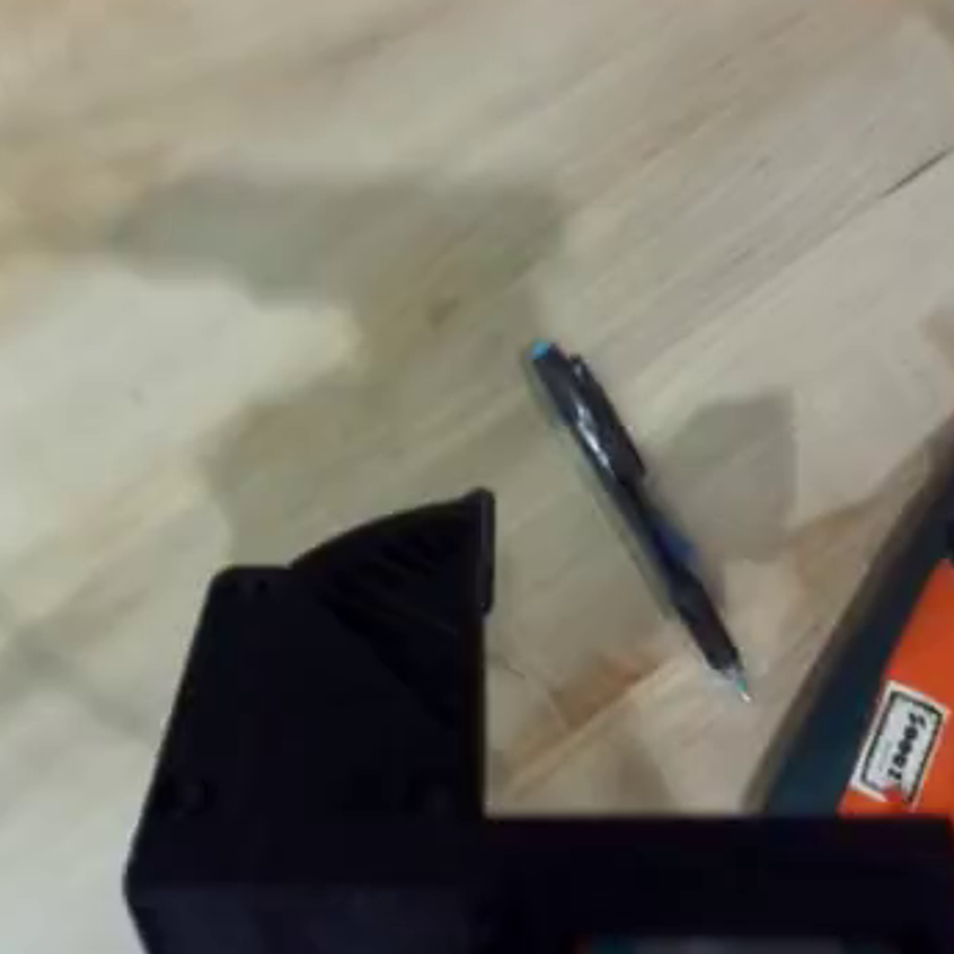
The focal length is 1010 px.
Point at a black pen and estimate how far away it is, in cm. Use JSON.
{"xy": [579, 402], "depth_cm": 33.3}
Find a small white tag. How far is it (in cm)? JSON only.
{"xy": [905, 731], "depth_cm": 32.4}
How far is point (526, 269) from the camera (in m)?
0.336
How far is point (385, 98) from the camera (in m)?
0.325
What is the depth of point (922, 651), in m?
0.329
